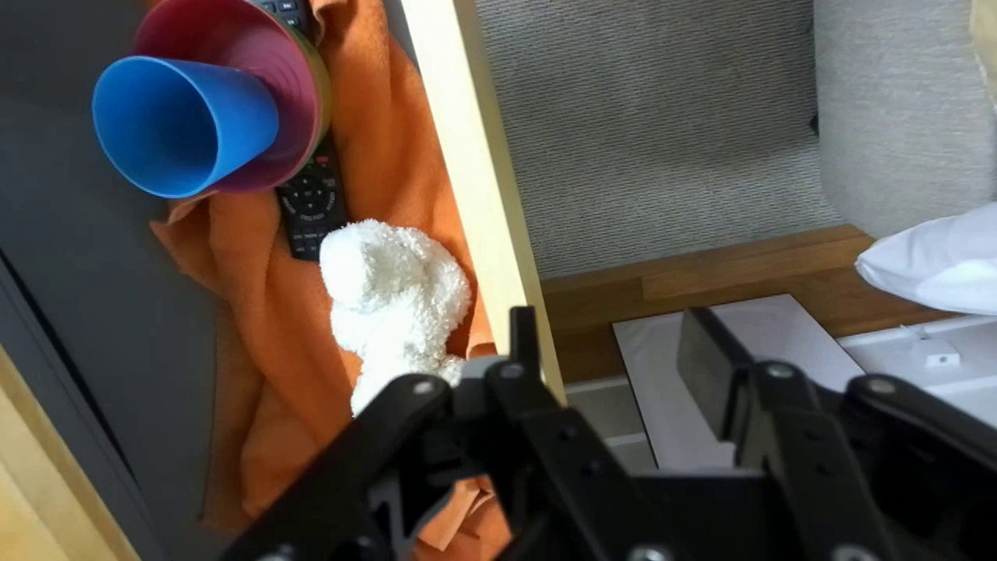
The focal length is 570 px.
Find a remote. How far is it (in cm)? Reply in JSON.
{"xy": [311, 207], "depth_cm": 43.2}
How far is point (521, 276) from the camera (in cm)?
30.1
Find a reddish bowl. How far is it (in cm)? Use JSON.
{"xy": [289, 148], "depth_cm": 39.0}
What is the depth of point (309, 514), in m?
0.08
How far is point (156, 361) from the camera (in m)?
0.55
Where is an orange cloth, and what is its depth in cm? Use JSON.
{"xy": [296, 328], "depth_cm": 47.9}
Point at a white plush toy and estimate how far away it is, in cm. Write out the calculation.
Position in the image: (398, 296)
Edges: (331, 325), (469, 291)
Apparent span = √((469 − 331)² + (325 − 291)²) = 142 px
Actual span ≈ 10.7 cm
Distance = focal length × actual span / apparent span = 570 × 10.7 / 142 = 43.0 cm
